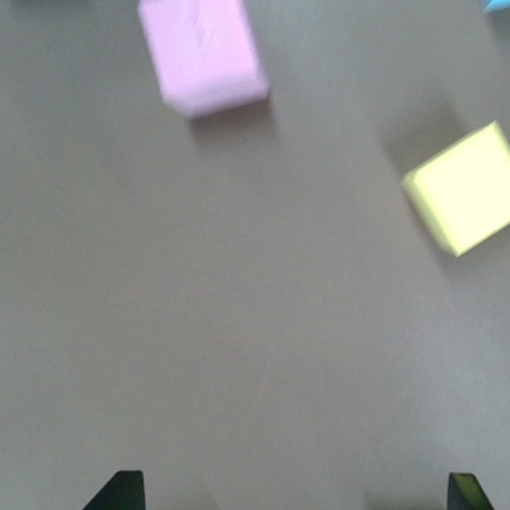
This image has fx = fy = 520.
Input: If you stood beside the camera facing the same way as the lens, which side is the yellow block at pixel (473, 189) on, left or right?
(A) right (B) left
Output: A
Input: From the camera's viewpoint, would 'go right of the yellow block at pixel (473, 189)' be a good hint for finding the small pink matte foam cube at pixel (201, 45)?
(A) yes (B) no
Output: B
